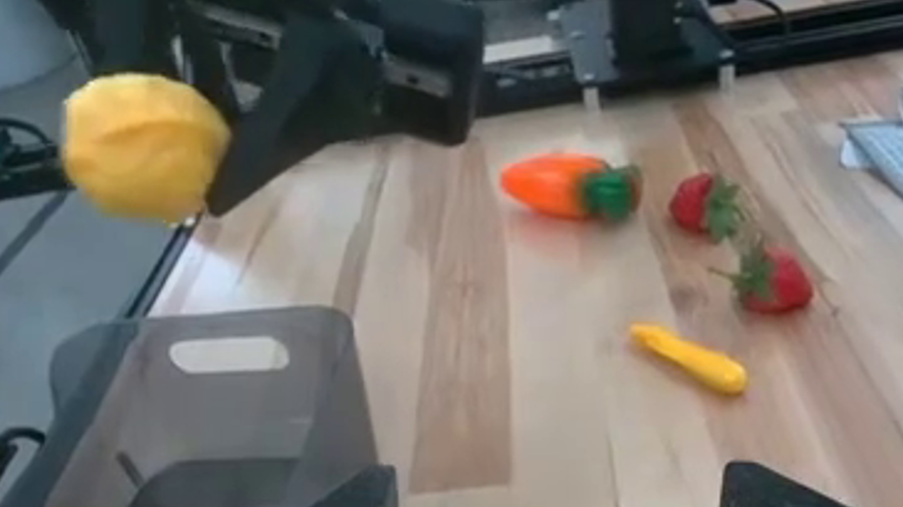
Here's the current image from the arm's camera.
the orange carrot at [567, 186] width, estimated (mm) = 38
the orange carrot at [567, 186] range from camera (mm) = 493
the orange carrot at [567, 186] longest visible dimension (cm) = 8.8
